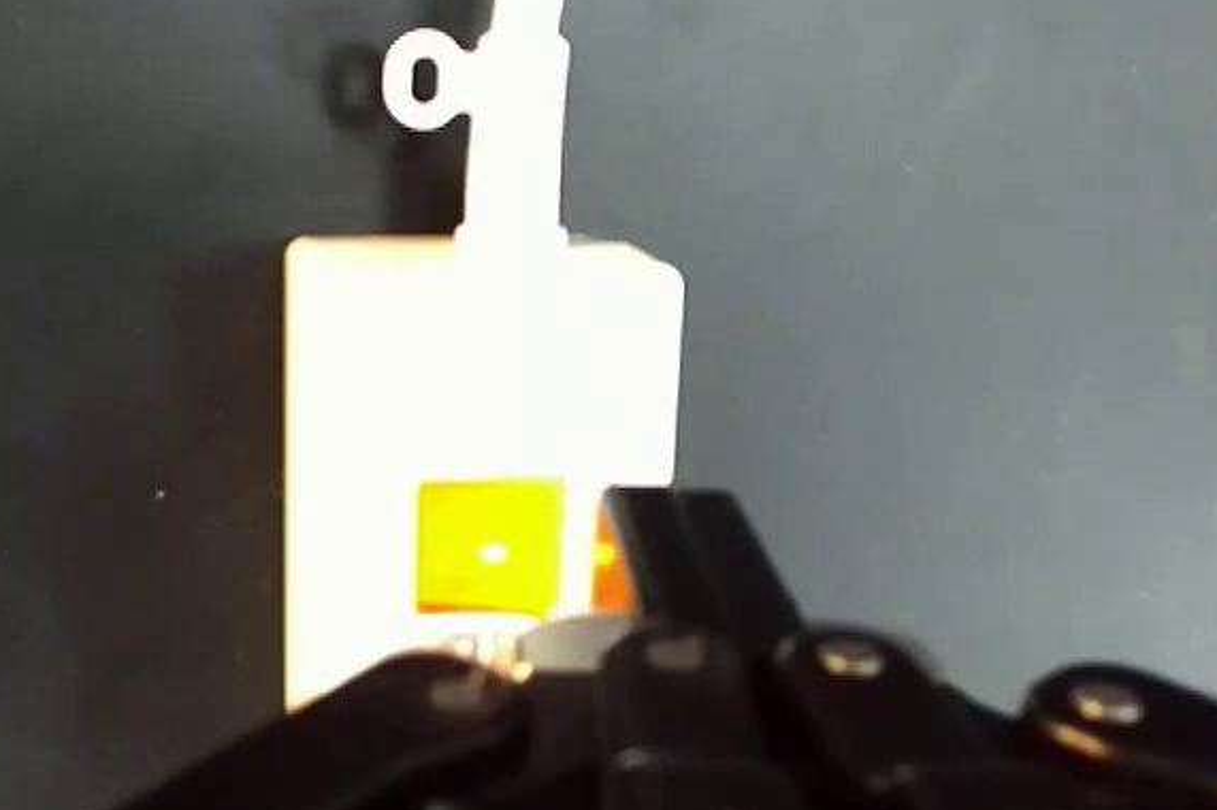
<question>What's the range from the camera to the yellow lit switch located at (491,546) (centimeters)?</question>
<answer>21cm</answer>
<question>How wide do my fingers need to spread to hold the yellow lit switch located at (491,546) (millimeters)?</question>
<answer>19mm</answer>
